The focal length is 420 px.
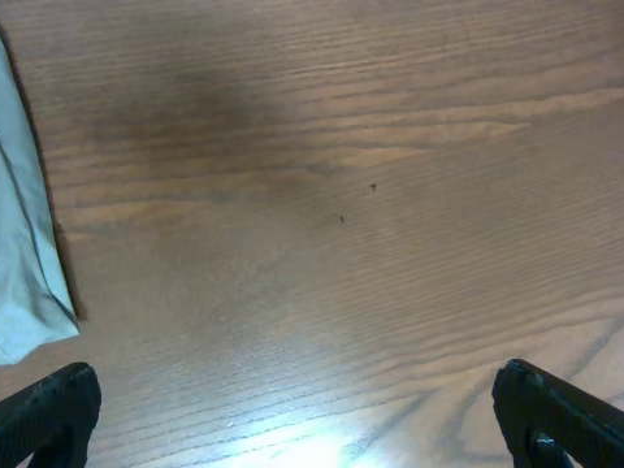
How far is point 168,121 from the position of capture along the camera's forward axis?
31.6 centimetres

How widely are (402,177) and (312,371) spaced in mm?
167

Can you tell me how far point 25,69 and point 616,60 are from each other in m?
0.517

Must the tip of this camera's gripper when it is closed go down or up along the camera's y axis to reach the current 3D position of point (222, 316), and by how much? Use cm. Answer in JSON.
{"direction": "down", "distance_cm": 2.5}

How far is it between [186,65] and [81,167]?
4.39 inches

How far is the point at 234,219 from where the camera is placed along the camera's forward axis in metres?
0.314

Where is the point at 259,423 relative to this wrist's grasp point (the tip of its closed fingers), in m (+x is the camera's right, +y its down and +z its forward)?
(-0.033, 0.098, 0.198)

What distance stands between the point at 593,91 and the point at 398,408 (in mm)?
340

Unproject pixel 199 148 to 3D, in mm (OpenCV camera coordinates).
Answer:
(-85, -64, 317)

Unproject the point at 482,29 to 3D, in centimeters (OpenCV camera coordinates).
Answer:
(15.5, -18.6, 38.7)

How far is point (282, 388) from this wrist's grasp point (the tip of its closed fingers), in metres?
0.219

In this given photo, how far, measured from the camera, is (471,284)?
1.121 feet

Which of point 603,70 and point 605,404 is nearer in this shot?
point 605,404

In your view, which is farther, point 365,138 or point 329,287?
point 365,138

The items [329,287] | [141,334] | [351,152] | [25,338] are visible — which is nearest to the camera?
[25,338]

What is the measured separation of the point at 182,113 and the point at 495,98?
26.9cm

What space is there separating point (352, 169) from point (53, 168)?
0.222m

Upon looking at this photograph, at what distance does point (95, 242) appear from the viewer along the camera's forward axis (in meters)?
0.291

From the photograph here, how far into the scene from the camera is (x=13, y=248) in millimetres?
247

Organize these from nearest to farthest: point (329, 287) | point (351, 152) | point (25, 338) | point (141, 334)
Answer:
point (25, 338) < point (141, 334) < point (329, 287) < point (351, 152)

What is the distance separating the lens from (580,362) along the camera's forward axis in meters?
0.348

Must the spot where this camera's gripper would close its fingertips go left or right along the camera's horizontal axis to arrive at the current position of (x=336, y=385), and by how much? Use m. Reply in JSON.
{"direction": "right", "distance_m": 0.021}

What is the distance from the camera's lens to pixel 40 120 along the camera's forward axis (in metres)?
0.298

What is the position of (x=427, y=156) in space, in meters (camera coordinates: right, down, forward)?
(0.095, -0.064, 0.353)

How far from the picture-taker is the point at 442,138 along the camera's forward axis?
1.178 ft

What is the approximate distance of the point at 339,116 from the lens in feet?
1.130

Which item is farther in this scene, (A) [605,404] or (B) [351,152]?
(B) [351,152]
